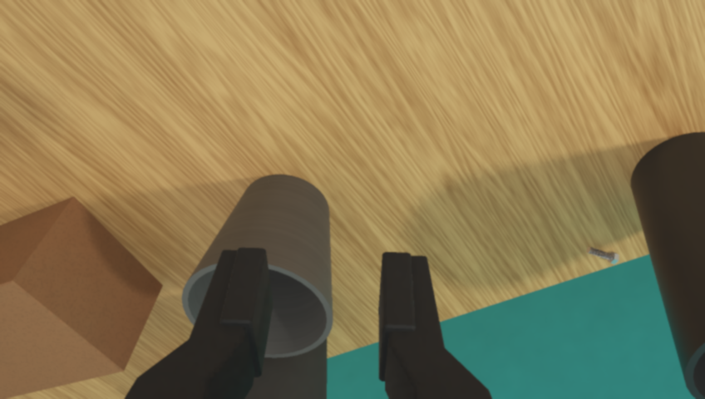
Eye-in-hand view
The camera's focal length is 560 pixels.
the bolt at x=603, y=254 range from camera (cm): 32.4
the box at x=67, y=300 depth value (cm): 31.3
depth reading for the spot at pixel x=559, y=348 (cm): 49.8
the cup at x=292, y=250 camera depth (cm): 26.1
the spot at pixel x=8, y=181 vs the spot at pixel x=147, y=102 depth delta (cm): 4.6
